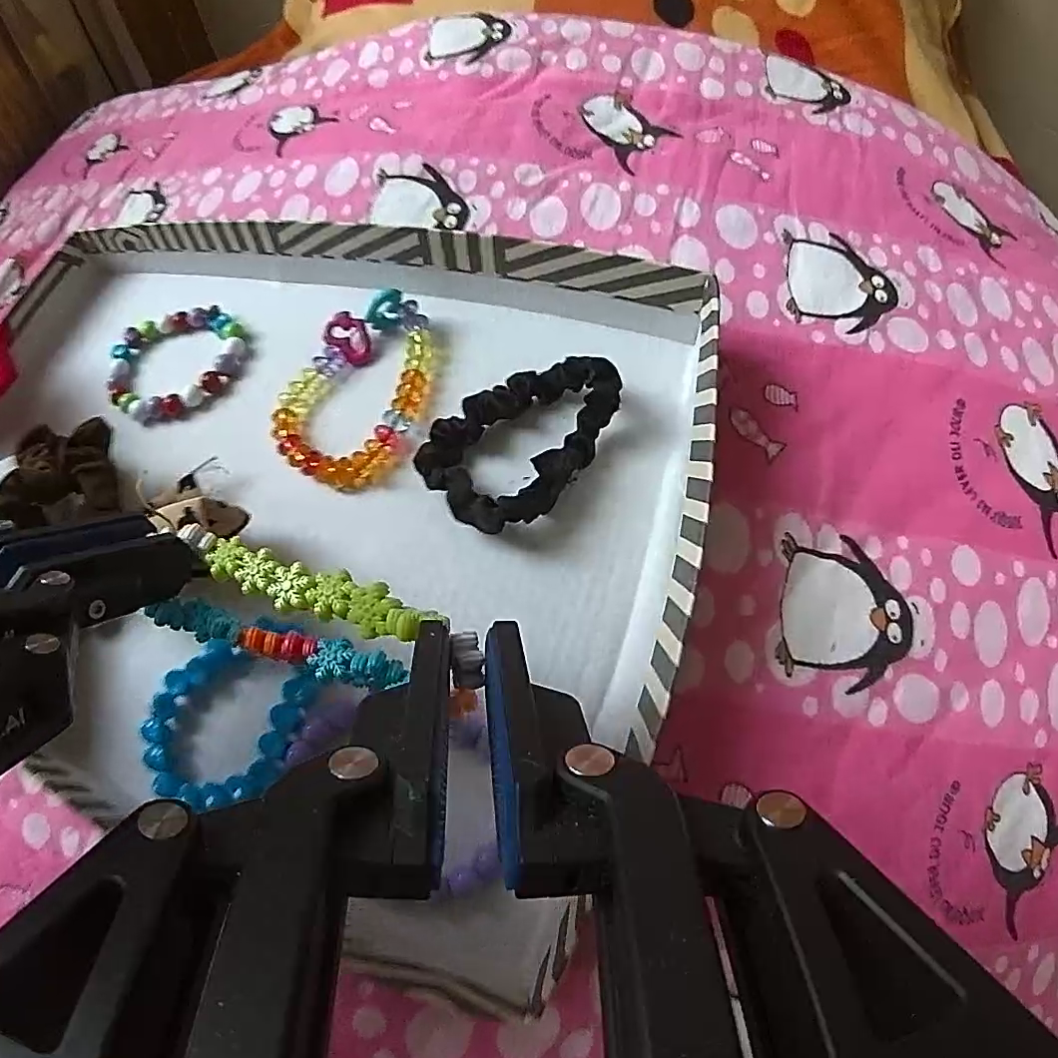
### Is the brown scrunchie located at (56, 467)'s pixel column index in the image lower than the black scrunchie located at (438, 458)'s?
1: no 2: yes
2

### Looking from the camera, should the label 'the brown scrunchie located at (56, 467) is on the right of the black scrunchie located at (438, 458)' be rejected?
1: no 2: yes
2

